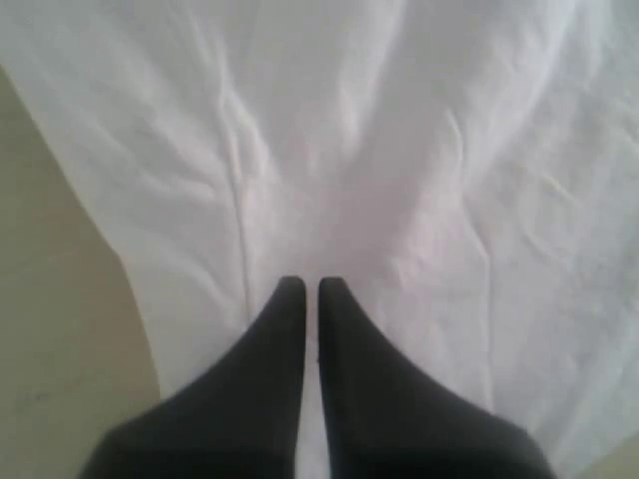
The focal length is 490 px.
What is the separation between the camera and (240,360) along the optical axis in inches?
3.43

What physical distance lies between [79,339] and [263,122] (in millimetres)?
93

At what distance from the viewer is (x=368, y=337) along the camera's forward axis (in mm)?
95

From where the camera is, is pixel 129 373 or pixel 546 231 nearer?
pixel 129 373

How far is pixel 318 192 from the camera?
0.183m

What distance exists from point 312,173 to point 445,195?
59mm

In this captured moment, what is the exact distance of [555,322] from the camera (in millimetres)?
234

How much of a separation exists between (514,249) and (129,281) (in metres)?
0.159

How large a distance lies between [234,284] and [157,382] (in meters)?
0.041

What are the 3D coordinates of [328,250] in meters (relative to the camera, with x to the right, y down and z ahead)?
(0.004, 0.013, 0.187)

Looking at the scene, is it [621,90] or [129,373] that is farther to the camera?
[621,90]

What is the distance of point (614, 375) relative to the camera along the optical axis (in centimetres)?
25.5

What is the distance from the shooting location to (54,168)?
14.9cm

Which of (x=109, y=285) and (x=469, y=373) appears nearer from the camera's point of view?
(x=109, y=285)

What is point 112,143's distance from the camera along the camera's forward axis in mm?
156

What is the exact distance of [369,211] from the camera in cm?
19.0

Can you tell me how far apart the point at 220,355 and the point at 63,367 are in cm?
4.9

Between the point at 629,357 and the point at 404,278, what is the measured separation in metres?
0.146

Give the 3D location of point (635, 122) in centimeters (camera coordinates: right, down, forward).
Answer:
(15.0, -4.5, 23.4)

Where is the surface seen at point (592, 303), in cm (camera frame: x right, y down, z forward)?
(13.4, 4.2, 24.1)

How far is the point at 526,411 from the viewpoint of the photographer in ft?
0.770
